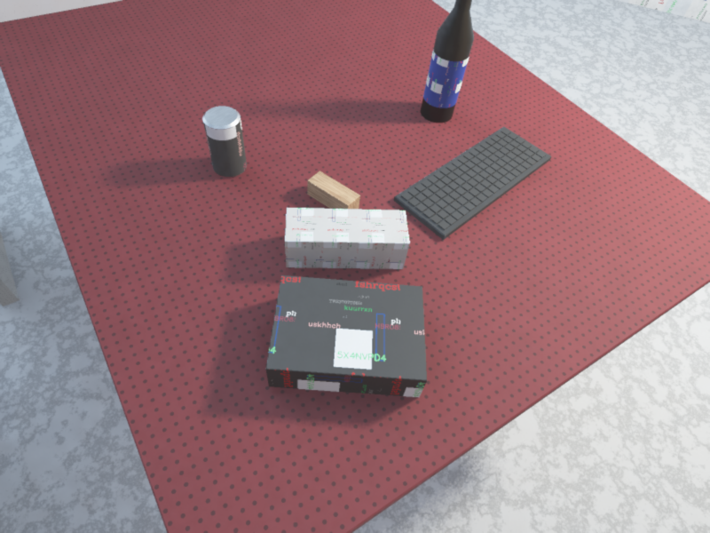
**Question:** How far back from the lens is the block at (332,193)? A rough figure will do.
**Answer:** 892 mm

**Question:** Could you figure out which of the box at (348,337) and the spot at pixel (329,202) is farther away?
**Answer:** The spot at pixel (329,202)

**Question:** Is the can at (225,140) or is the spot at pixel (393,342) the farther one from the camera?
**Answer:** The can at (225,140)

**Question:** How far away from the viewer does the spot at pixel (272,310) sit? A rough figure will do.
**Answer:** 776 mm

